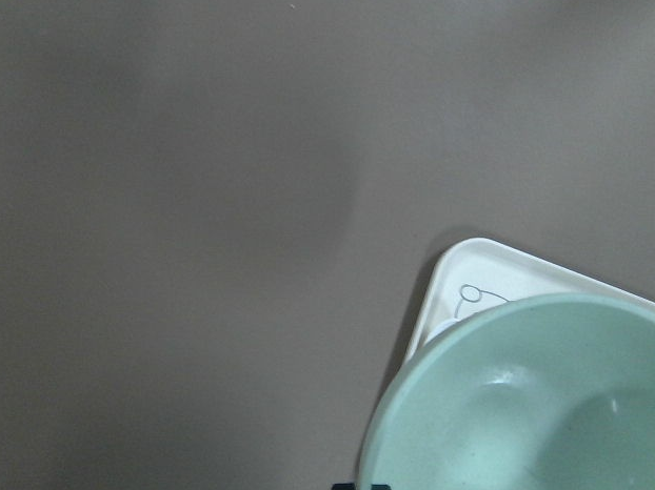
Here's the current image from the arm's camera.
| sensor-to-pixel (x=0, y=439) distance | 29.1 cm. |
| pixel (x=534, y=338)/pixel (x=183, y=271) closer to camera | Pixel (x=534, y=338). |
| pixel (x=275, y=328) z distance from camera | 33.1 cm. |
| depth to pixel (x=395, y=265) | 35.3 cm. |
